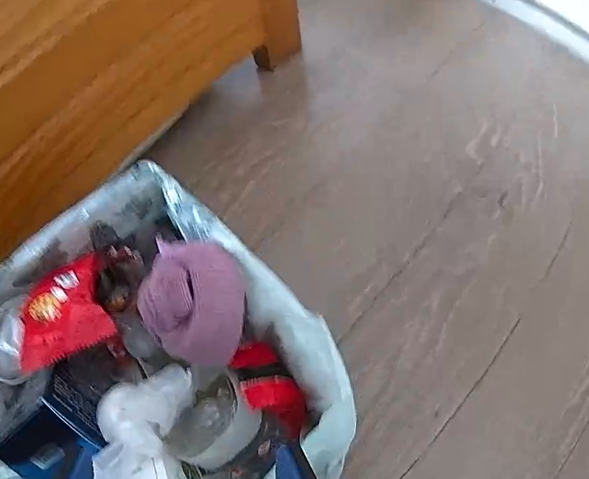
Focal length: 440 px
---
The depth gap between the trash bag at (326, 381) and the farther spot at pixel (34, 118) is 146 mm.
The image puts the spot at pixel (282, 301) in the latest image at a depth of 248 mm.
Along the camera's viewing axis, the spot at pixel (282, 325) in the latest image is 254 mm out.
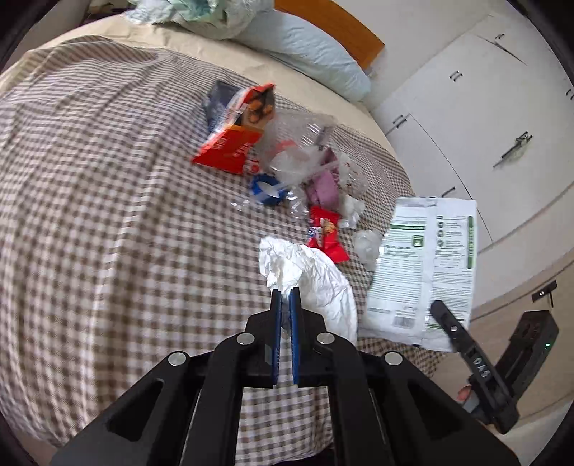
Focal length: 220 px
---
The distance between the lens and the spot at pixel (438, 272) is 198 mm.
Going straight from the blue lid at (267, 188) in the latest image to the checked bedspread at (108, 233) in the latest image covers 227 mm.
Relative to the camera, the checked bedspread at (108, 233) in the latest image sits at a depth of 151 mm.
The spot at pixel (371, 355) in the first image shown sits 443 mm from the camera.
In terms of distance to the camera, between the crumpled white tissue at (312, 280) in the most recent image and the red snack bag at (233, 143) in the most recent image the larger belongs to the red snack bag.
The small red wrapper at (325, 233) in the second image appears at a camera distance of 332 mm.
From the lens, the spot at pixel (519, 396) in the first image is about 413 mm away.
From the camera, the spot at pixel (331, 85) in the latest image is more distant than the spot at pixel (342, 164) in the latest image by 566 mm.
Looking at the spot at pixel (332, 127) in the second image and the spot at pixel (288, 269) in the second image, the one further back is the spot at pixel (332, 127) in the second image.
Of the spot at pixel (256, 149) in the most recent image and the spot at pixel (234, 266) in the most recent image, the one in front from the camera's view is the spot at pixel (234, 266) in the most recent image.
